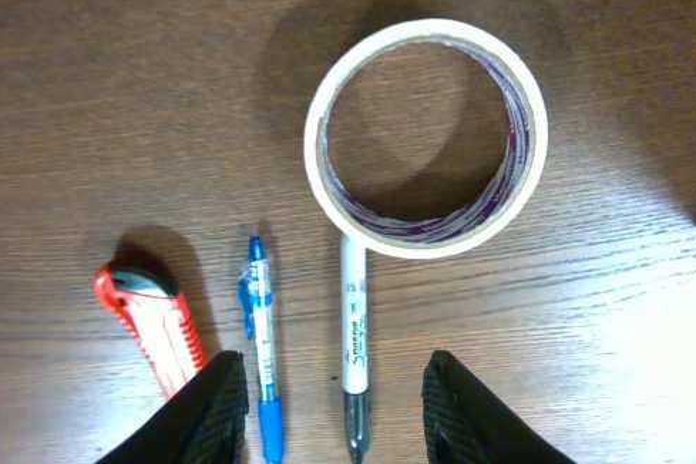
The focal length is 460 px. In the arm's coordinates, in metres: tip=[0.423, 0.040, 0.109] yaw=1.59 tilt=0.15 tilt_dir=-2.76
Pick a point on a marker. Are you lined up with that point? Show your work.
Marker: at (356, 336)
Going straight down, the gripper lands at: (350, 219)
Error right in the image ≈ 0.004 m
Error up in the image ≈ -0.063 m
Image right, in the arm's axes = (cos(yaw), sin(yaw)) = (cos(1.59), sin(1.59)) = (-0.019, 1.000)
Image up, in the arm's axes = (-sin(yaw), cos(yaw)) = (-1.000, -0.019)
Move = error right × image right + error up × image up = 0.004 × (-0.019, 1.000) + (-0.063) × (-1.000, -0.019) = (0.063, 0.005) m
Target = tip + move = (0.423, 0.040) + (0.063, 0.005) = (0.486, 0.045) m
Distance to move = √(0.063² + 0.005²) = 0.063 m
Lined up (within 0.02 m)? 0.063 ≥ 0.02, so no
